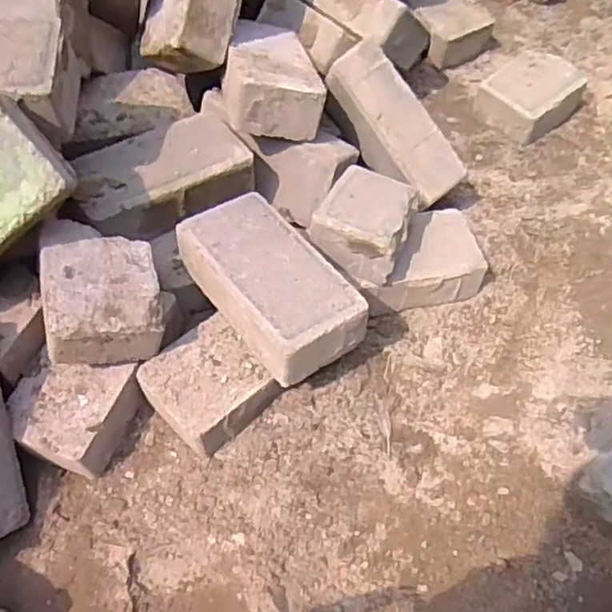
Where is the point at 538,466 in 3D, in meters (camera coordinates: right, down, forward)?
(0.242, 0.169, 0.613)

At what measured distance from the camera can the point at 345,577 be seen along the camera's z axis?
1.838 ft

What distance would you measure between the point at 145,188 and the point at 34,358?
0.710ft

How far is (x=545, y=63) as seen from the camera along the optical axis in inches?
35.57

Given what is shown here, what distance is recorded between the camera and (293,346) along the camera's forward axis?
1.825ft

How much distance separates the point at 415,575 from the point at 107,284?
40.9 centimetres

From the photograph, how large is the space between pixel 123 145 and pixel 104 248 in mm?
174

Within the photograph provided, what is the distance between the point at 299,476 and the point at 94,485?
0.211 meters

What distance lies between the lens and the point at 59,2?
0.682 meters

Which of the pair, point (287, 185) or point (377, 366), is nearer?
point (377, 366)

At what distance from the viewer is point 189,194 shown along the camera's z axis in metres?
0.706

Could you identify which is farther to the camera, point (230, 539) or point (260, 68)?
point (260, 68)

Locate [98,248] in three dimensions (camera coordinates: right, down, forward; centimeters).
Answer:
(-20.7, -5.6, 60.5)

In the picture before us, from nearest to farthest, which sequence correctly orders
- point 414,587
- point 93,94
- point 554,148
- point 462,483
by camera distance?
point 414,587
point 462,483
point 93,94
point 554,148

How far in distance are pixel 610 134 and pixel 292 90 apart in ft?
1.625

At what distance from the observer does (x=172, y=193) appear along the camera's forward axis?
690mm

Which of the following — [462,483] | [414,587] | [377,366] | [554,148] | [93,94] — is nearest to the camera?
[414,587]

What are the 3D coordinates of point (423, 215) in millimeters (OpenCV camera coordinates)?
(144, -109, 750)

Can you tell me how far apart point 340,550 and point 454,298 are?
0.330 meters

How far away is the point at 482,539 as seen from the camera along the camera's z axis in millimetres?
572

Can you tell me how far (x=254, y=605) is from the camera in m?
0.530

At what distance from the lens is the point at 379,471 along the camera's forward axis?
2.008 feet

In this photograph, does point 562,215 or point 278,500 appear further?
point 562,215
